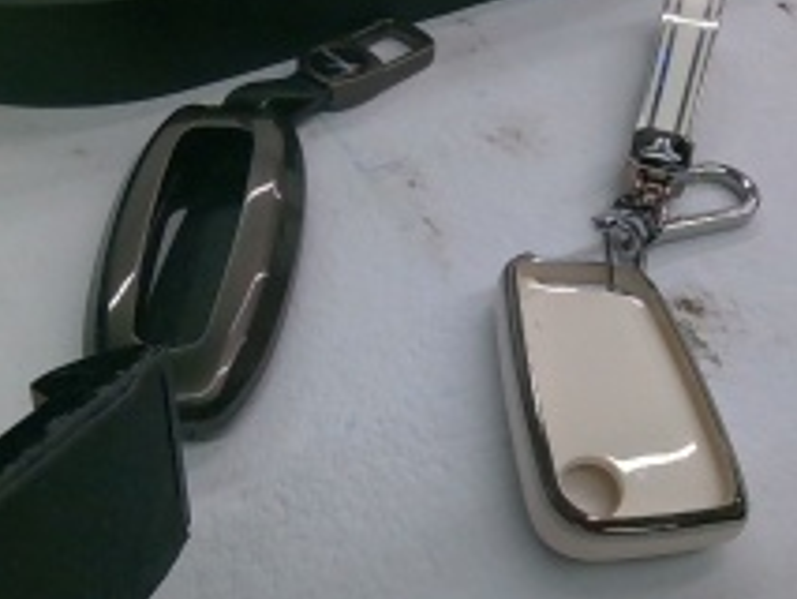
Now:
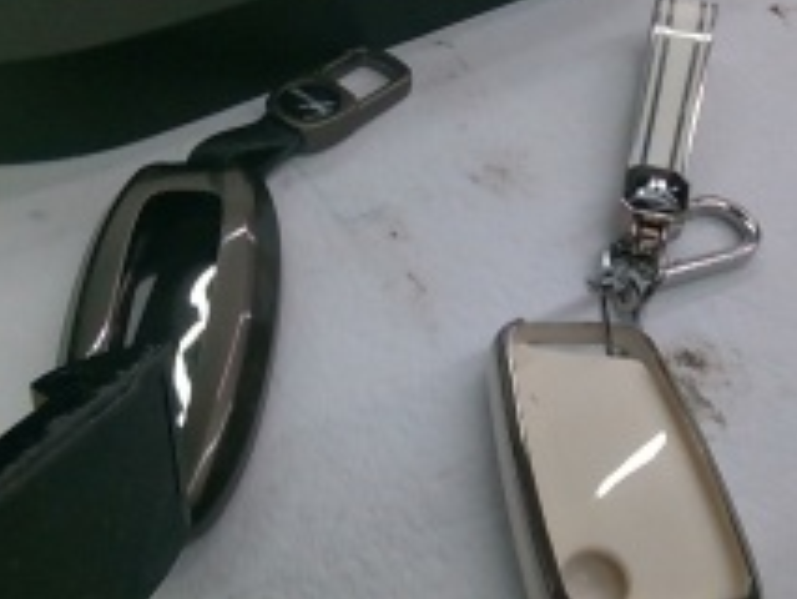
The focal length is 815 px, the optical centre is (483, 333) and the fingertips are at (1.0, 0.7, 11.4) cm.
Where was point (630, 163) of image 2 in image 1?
[638, 126]
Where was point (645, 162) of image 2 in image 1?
[652, 126]
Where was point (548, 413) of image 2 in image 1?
[551, 339]
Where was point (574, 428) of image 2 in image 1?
[575, 354]
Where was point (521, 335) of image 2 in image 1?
[529, 270]
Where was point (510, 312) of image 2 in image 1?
[519, 250]
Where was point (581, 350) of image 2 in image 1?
[585, 287]
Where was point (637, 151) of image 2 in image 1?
[645, 117]
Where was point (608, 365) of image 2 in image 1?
[609, 299]
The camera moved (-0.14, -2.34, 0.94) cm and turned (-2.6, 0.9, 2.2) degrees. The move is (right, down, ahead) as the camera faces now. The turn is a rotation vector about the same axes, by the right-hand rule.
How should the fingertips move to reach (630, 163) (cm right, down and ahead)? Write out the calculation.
Match in image 1: (638, 126)
Lens distortion: small
Corrected for the turn = (638, 126) rotated by (2.6, -0.9, -2.2) degrees = (618, 81)
Shift in y = 81 − 163 = -82 px
Pixels from centre = 81 − 333 = -252 px
Depth = (focal length × move down − pixels from centre × move ahead) ÷ shift = (815 × (-2.34) − (-252) × 0.94) ÷ (-82) = (-1907.1 − (-236.88)) ÷ (-82) = -1670.22 ÷ (-82) = 20.4 cm
Right of the camera = (x − centre x) × depth ÷ focal length = (630 − 483) × 20.4 ÷ 815 = 3.7 cm
Down from the camera = (y − centre y) × depth ÷ focal length = (163 − 333) × 20.4 ÷ 815 = -4.3 cm
Offset = (right, down, depth) − fingertips = (3.7, -4.3, 20.4) − (1.0, 0.7, 11.4) = (2.7, -5.0, 9.0) cm
Between the fingers? no
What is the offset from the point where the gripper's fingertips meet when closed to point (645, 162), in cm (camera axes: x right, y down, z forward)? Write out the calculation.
Match in image 1: (652, 126)
Lens distortion: small
Corrected for the turn = (652, 126) rotated by (2.6, -0.9, -2.2) degrees = (632, 81)
Shift in y = 81 − 162 = -81 px
Pixels from centre = 81 − 333 = -252 px
Depth = (focal length × move down − pixels from centre × move ahead) ÷ shift = (815 × (-2.34) − (-252) × 0.94) ÷ (-81) = (-1907.1 − (-236.88)) ÷ (-81) = -1670.22 ÷ (-81) = 20.6 cm
Right of the camera = (x − centre x) × depth ÷ focal length = (645 − 483) × 20.6 ÷ 815 = 4.1 cm
Down from the camera = (y − centre y) × depth ÷ focal length = (162 − 333) × 20.6 ÷ 815 = -4.3 cm
Offset = (right, down, depth) − fingertips = (4.1, -4.3, 20.6) − (1.0, 0.7, 11.4) = (3.1, -5.0, 9.2) cm
Between the fingers? no
